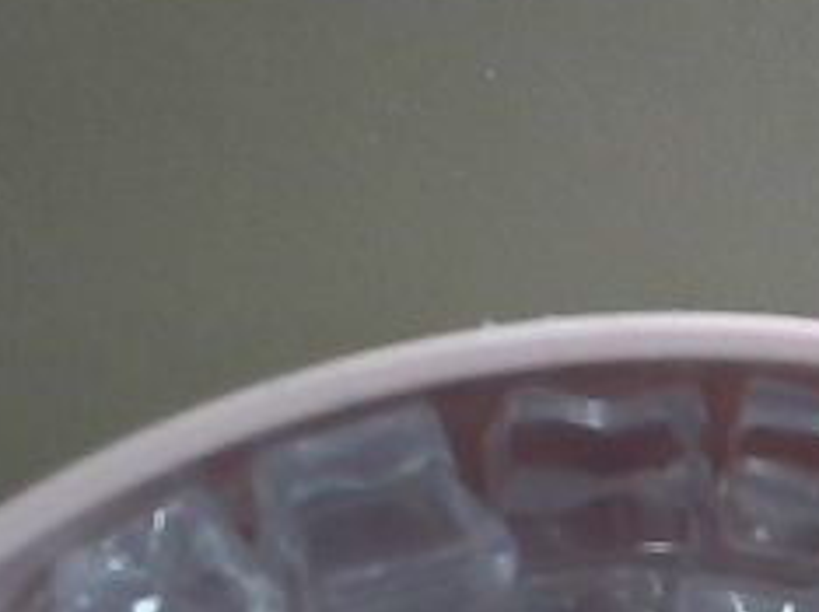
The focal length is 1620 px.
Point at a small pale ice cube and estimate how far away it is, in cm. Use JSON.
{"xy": [600, 477], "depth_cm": 17.7}
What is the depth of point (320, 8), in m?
0.221
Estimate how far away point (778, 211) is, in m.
0.227
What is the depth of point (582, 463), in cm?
17.7
